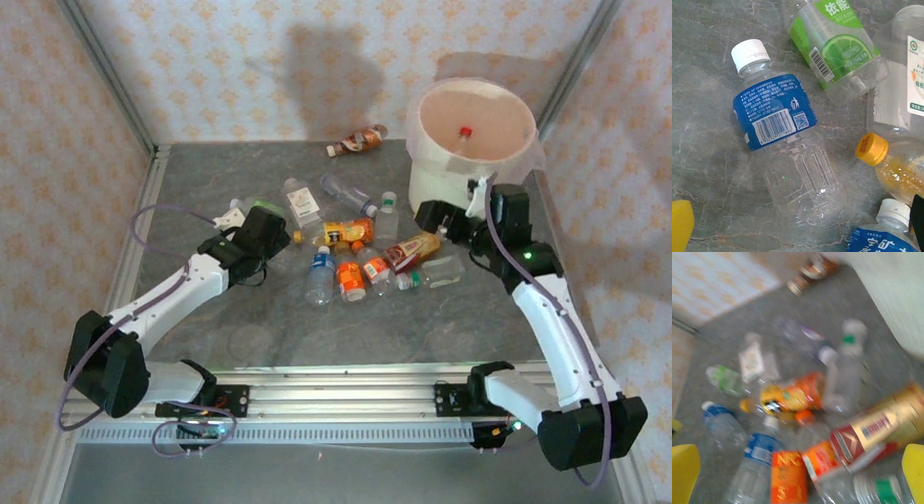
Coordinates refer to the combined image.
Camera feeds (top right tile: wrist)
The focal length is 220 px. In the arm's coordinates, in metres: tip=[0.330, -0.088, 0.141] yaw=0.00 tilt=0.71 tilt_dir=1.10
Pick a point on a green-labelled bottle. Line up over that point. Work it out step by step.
Green-labelled bottle: pixel (838, 41)
Where the gripper would land: (753, 182)
Offset right in the picture ~ 0.065 m
Offset up in the picture ~ 0.127 m
Picture right, in the arm's axes = (cos(yaw), sin(yaw)) = (cos(0.00), sin(0.00)) = (1.000, 0.000)
Picture up, in the arm's axes = (-sin(yaw), cos(yaw)) = (0.000, 1.000)
Move = offset right * picture right + offset up * picture up = 0.065 * (1.000, 0.000) + 0.127 * (0.000, 1.000) = (0.065, 0.127) m
Goal = tip + move = (0.330, -0.088) + (0.065, 0.127) = (0.395, 0.039) m
Length of the move = sqrt(0.065**2 + 0.127**2) = 0.143 m
Lined up already (within 0.02 m)? 0.143 >= 0.02, so no
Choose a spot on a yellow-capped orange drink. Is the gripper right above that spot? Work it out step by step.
Yellow-capped orange drink: pixel (914, 171)
Where the gripper would land: (753, 182)
Offset right in the picture ~ 0.144 m
Offset up in the picture ~ 0.008 m
Picture right, in the arm's axes = (cos(yaw), sin(yaw)) = (cos(0.00), sin(0.00)) = (1.000, 0.000)
Picture up, in the arm's axes = (-sin(yaw), cos(yaw)) = (0.000, 1.000)
Move = offset right * picture right + offset up * picture up = 0.144 * (1.000, 0.000) + 0.008 * (0.000, 1.000) = (0.144, 0.008) m
Goal = tip + move = (0.330, -0.088) + (0.144, 0.008) = (0.474, -0.080) m
Length of the move = sqrt(0.144**2 + 0.008**2) = 0.144 m
Lined up (within 0.02 m)? 0.144 >= 0.02, so no
